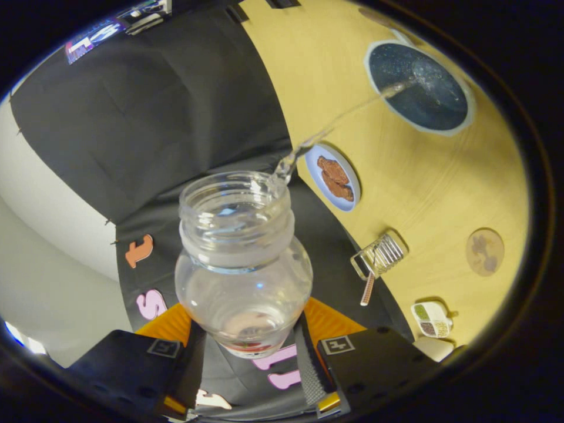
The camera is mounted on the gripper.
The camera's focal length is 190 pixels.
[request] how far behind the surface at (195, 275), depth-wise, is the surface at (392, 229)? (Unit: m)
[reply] 0.280 m.
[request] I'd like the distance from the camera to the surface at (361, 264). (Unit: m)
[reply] 0.378 m.
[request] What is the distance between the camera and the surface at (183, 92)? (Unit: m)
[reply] 0.670 m.
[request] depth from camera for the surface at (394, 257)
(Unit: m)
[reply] 0.314 m.
